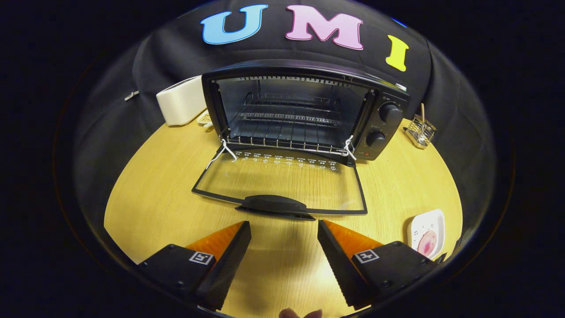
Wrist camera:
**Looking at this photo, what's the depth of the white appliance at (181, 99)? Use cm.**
31.3

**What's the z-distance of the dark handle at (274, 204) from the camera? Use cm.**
22.0

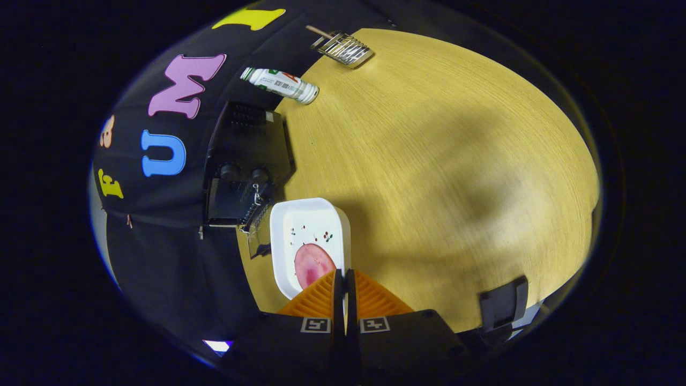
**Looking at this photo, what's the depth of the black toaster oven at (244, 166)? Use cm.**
28.5

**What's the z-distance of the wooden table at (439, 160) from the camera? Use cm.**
16.6

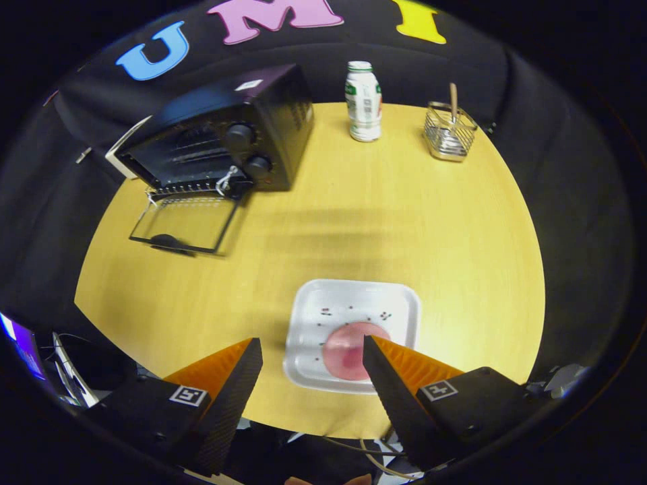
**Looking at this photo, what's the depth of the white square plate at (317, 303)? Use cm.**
27.0

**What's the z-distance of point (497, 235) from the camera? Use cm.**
27.0

